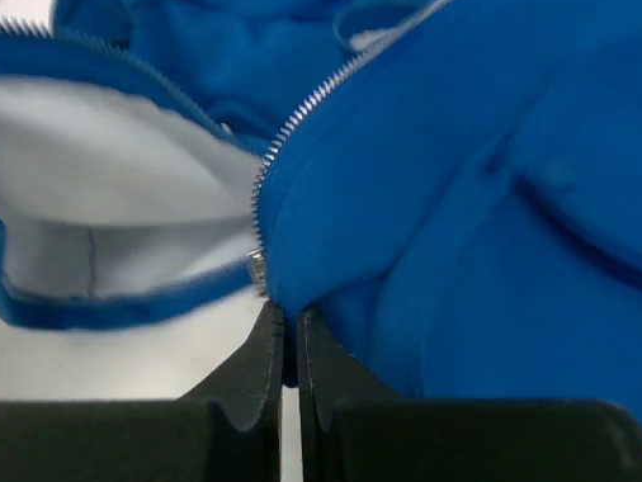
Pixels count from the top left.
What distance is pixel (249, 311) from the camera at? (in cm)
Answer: 28.7 cm
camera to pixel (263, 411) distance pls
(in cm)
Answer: 7.1 cm
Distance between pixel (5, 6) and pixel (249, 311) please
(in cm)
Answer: 51.0 cm
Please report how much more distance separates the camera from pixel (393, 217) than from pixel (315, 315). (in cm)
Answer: 3.5 cm
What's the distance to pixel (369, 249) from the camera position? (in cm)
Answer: 15.8 cm
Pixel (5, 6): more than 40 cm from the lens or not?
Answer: Yes
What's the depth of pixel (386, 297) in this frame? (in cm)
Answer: 15.7 cm
